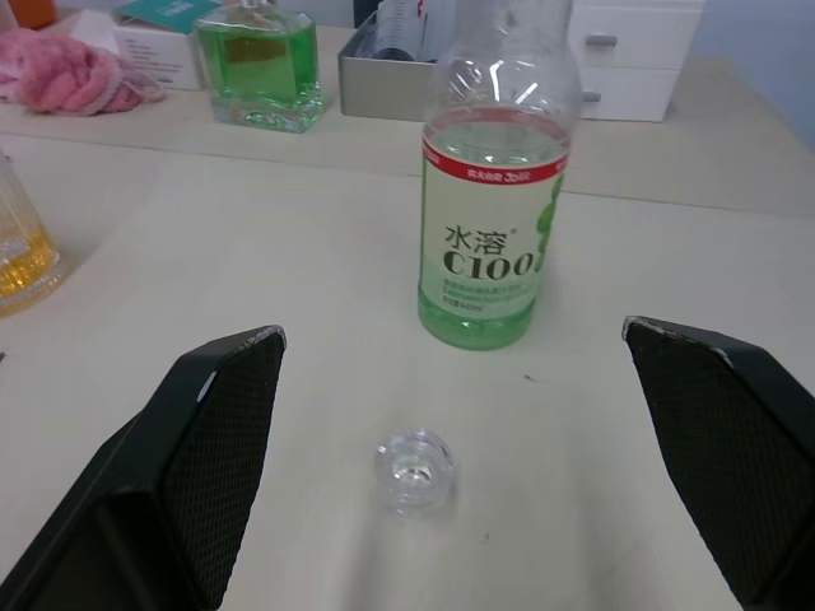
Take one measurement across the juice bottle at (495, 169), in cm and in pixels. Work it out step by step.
Physical span ≈ 5.9 cm
Edge pixels: (423, 154), (561, 184)
Span in the image = sqrt((561 - 423)^2 + (184 - 154)^2) = 141 px
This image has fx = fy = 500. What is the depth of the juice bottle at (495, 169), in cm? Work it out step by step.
Depth = focal length * physical span / span in the image = 500 * 5.9 / 141 = 20.9 cm
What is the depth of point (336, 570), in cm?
16.9
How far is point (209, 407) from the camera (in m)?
0.067
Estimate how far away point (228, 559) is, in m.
0.072
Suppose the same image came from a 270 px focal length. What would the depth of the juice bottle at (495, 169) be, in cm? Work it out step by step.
Depth = focal length * physical span / span in the image = 270 * 5.9 / 141 = 11.3 cm
